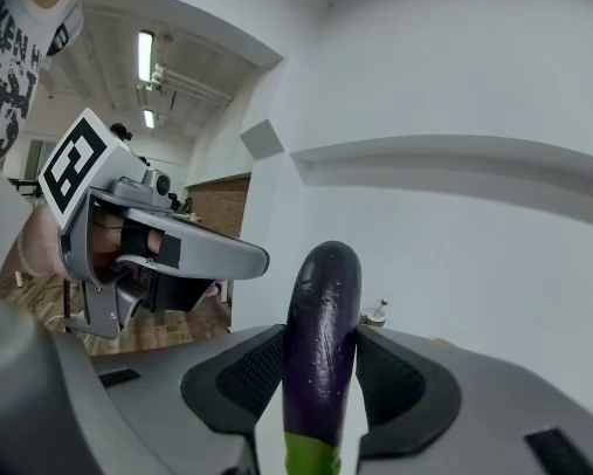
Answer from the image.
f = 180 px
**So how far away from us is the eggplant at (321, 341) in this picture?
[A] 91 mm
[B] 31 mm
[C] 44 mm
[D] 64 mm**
A

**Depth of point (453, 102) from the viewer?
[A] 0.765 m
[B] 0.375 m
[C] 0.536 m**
B

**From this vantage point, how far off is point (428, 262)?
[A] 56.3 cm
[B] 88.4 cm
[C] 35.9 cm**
A

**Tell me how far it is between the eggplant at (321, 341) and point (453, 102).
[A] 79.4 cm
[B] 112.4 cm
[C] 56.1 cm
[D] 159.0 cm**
A

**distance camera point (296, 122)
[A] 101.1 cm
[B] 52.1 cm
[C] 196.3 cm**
A

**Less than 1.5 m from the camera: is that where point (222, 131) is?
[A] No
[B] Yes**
A

